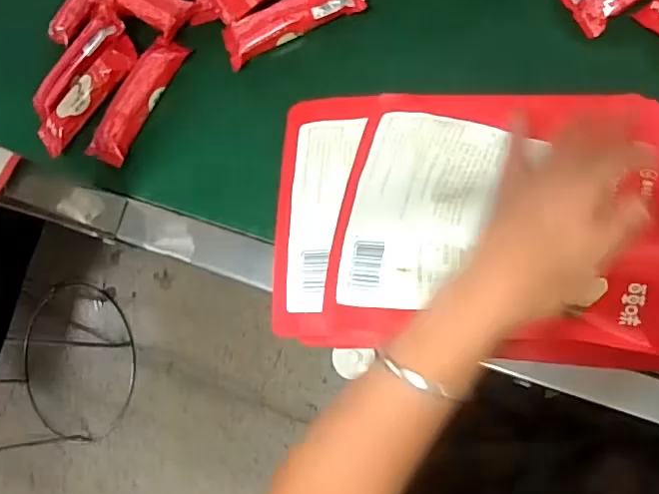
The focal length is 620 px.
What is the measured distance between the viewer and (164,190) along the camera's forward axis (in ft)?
1.888

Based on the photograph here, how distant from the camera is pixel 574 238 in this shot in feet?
1.075

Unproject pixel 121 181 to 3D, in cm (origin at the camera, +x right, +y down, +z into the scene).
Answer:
(-21.2, -6.9, 59.2)

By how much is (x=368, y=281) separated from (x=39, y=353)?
1173mm

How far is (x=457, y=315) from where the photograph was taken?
0.344 metres

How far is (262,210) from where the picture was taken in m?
0.544

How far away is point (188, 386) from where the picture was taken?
4.011ft

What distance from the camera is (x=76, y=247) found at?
133.4cm

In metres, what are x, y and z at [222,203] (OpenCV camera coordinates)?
(-0.099, -0.041, 0.556)

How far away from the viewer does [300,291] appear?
49.4 centimetres

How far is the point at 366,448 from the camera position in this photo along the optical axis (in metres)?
0.344

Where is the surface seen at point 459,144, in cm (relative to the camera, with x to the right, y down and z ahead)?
(9.6, -7.8, 45.5)

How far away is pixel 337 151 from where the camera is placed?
51.0 cm
